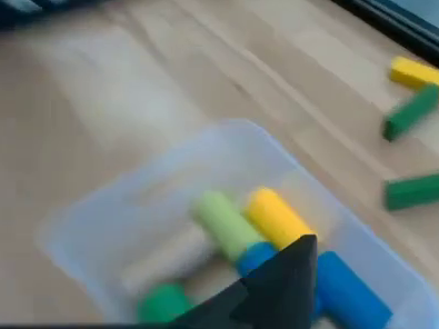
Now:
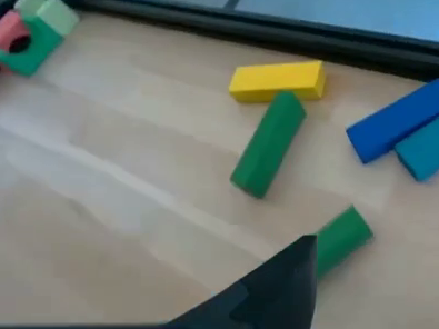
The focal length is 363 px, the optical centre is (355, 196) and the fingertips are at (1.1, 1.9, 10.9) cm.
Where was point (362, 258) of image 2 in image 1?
out of view
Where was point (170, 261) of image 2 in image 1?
[311, 154]
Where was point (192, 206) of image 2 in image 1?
[336, 126]
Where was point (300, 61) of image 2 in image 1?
out of view
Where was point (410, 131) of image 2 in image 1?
out of view
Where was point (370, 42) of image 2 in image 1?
out of view
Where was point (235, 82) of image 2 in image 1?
[394, 64]
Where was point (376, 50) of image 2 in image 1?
out of view
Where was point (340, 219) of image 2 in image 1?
out of view
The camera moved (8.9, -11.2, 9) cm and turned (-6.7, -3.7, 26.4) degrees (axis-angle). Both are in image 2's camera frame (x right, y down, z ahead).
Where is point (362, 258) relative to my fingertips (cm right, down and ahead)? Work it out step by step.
Match in image 1: out of view, so can't triangulate
Estimated depth ≈ 22.5 cm
Right of the camera = (x - centre x) * depth / focal length = (362 - 355) * 22.5 / 363 = 0.4 cm
Down from the camera = (y - centre y) * depth / focal length = (258 - 196) * 22.5 / 363 = 3.8 cm
Offset = (right, down, depth) - fingertips = (0.4, 3.8, 22.5) - (1.1, 1.9, 10.9) = (-0.7, 1.9, 11.6) cm
Between the fingers? no
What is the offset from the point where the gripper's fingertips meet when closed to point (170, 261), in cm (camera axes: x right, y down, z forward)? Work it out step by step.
Match in image 1: (311, 154)
Lens distortion: small
With the camera's turn undone = (311, 154) rotated by (6.7, 3.7, -26.4) degrees = (309, 131)
Disparity in x = 309 - 170 = 139 px
Pixels from centre = 309 - 355 = -46 px
Depth = (focal length * move right - pixels from centre * move ahead) / disparity = (363 * 8.9 - (-46) * 9) / 139 = (3230.7 - (-414)) / 139 = 3644.7 / 139 = 26.2 cm
Right of the camera = (x - centre x) * depth / focal length = (170 - 355) * 26.2 / 363 = -13.4 cm
Down from the camera = (y - centre y) * depth / focal length = (261 - 196) * 26.2 / 363 = 4.7 cm
Offset = (right, down, depth) - fingertips = (-13.4, 4.7, 26.2) - (1.1, 1.9, 10.9) = (-14.5, 2.8, 15.3) cm
Between the fingers? no
